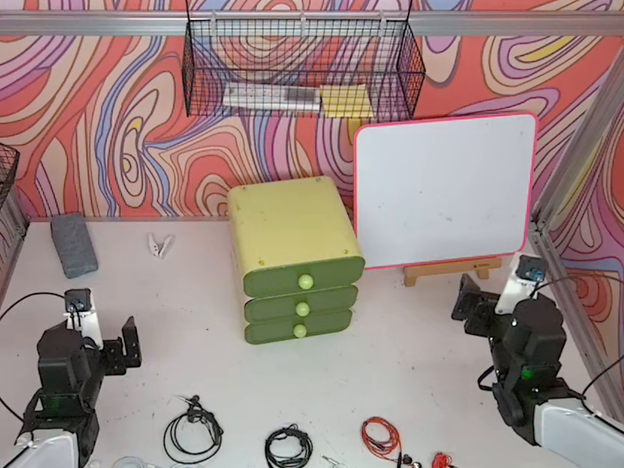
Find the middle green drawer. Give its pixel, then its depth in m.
(332, 300), 0.934 m
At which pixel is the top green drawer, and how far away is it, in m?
(349, 271), 0.875 m
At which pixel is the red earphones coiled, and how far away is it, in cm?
(382, 439), 90.9 cm
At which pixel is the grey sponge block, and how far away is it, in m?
(72, 236), 1.161 m
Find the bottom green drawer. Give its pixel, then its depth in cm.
(319, 325), 100.5 cm
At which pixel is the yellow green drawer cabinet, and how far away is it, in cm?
(299, 261), 86.2 cm
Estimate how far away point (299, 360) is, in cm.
99.3
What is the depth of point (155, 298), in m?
1.09
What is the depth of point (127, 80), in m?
1.01
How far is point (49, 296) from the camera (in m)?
0.72
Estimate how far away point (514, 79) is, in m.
1.01
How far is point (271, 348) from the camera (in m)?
1.00
